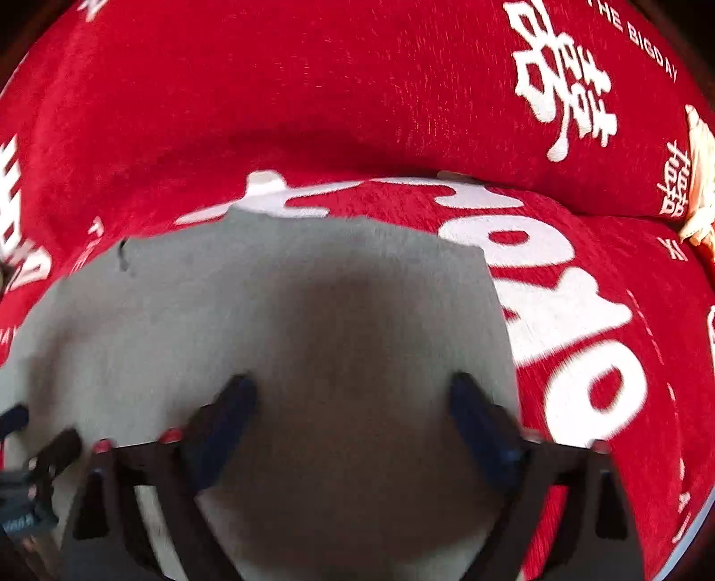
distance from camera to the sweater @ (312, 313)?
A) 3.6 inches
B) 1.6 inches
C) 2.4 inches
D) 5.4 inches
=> D
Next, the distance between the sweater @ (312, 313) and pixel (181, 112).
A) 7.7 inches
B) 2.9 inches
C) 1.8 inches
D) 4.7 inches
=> A
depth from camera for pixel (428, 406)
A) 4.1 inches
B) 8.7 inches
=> A
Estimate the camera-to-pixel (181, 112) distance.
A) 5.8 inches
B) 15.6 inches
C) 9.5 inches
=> A
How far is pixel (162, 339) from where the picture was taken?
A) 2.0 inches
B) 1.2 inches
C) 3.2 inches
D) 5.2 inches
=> D
